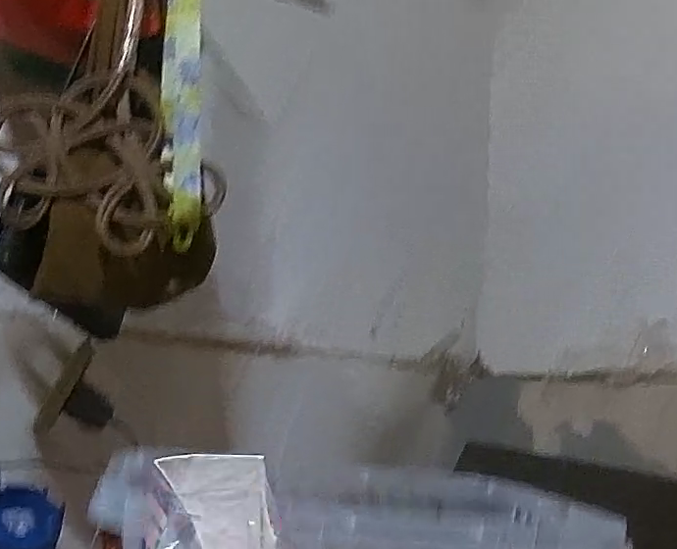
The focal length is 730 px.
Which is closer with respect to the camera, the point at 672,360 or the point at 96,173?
the point at 96,173

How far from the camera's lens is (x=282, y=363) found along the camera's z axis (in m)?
1.23

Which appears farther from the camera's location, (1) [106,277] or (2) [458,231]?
(2) [458,231]

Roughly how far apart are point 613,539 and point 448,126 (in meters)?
1.27

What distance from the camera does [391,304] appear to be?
1.40 metres

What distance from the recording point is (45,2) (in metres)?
0.83

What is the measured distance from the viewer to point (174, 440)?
108.7 centimetres

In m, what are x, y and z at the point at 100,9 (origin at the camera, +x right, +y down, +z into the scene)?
(-0.283, -0.354, 0.868)

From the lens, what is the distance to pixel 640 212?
1.31 meters

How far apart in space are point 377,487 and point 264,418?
0.72 m

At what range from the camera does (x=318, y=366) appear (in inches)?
50.35

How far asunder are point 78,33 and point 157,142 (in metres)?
0.20

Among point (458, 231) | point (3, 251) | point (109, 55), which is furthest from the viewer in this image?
point (458, 231)

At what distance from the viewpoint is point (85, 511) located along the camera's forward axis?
985 millimetres

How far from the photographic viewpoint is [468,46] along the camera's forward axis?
5.303 ft

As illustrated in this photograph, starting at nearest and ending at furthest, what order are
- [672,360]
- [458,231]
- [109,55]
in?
[109,55], [672,360], [458,231]

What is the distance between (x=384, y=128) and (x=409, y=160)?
0.273 ft

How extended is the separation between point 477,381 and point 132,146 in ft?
3.10

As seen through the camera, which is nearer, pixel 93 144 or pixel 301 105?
pixel 93 144

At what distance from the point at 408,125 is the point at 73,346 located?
2.655ft

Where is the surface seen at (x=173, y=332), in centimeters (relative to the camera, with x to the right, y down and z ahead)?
(-25.2, 8.7, 110.6)

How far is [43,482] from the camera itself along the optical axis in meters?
0.94

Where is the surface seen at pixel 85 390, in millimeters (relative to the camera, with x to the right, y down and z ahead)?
(-350, 156, 971)
